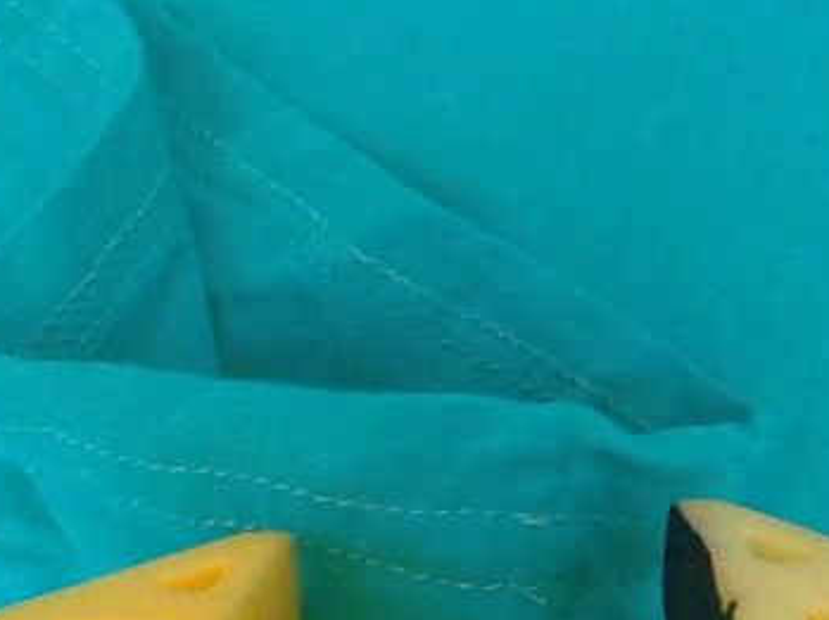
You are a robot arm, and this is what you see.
[INFO] Euclidean distance to the teal t-shirt near x=718, y=41 from fingertips (inches): 3.1
